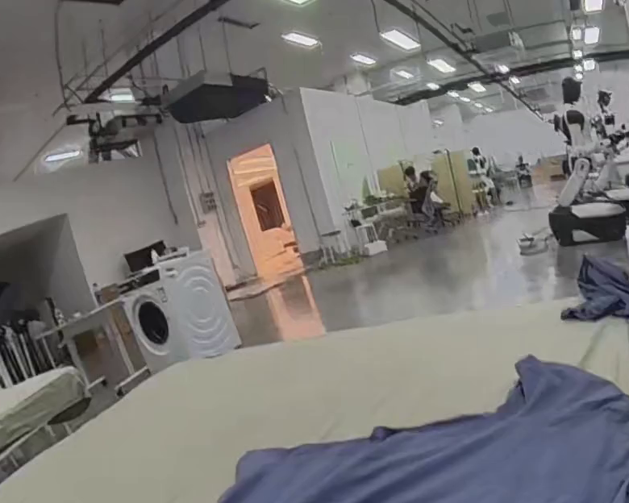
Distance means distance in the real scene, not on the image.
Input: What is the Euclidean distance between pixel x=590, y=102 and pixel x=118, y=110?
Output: approximately 702 cm
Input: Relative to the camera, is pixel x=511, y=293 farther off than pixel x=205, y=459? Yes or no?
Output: yes
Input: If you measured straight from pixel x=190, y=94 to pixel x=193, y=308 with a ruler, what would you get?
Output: approximately 481 cm
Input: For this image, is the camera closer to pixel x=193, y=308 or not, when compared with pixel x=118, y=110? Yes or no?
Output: yes
